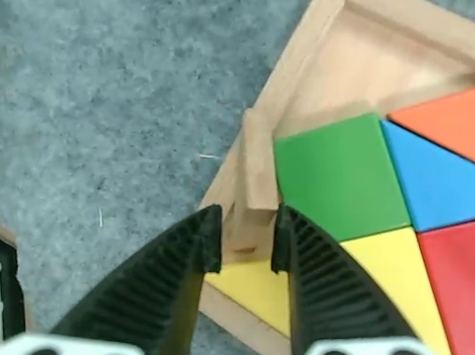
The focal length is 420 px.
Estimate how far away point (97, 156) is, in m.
0.160
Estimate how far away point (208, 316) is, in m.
0.139
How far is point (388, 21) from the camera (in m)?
0.130
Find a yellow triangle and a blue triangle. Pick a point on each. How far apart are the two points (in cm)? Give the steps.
Yellow triangle: at (389, 255), depth ≈ 12.4 cm
Blue triangle: at (450, 190), depth ≈ 12.1 cm
Gap across the image ≈ 2.5 cm
Depth gap = 12.4 - 12.1 = 0.3 cm
Distance = sqrt(gap across the image^2 + depth gap^2) = sqrt(2.5^2 + 0.3^2) = 2.5 cm
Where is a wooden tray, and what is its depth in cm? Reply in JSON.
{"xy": [369, 42], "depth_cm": 13.5}
